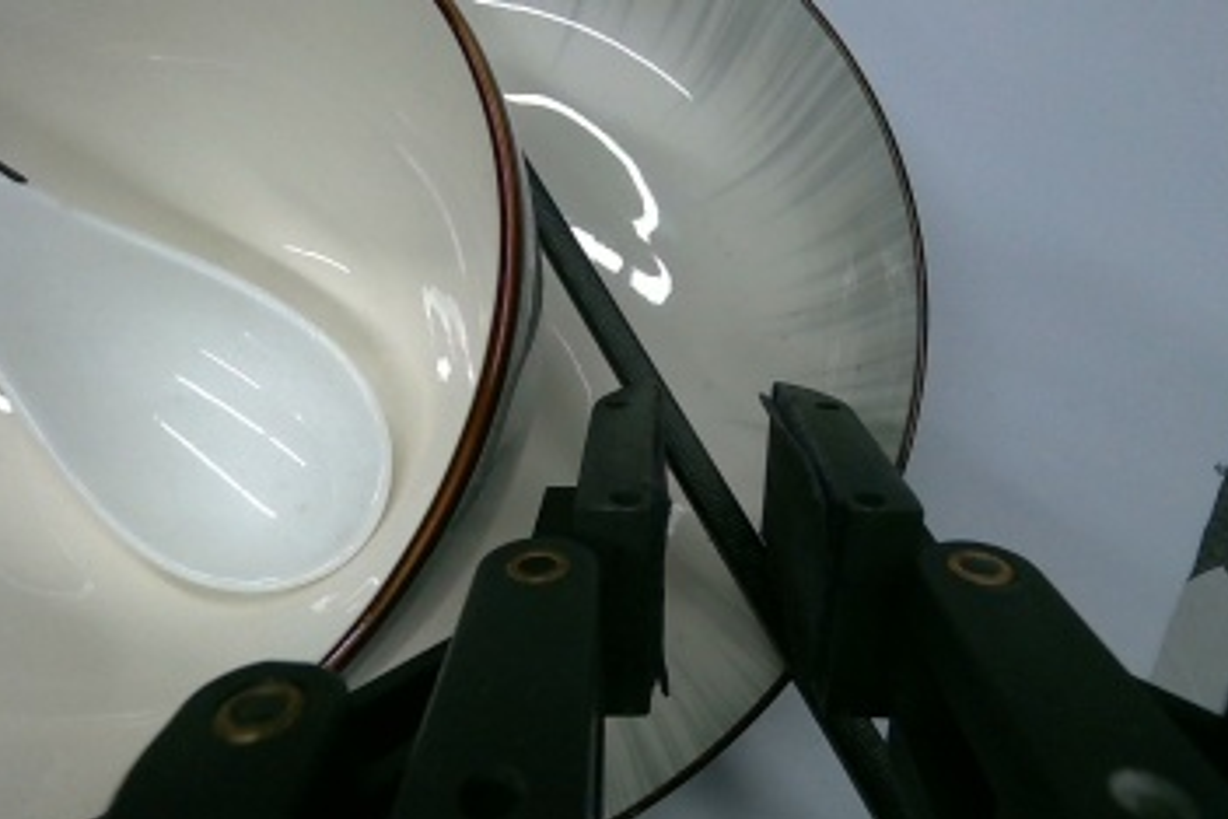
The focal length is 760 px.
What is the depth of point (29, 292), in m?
0.103
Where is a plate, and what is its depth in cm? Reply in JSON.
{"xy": [750, 194], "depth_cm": 14.0}
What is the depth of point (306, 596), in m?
0.119
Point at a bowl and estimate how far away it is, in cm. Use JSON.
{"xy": [260, 141], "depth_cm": 12.4}
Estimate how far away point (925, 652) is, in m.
0.070
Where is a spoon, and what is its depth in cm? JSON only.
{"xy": [208, 435], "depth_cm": 11.4}
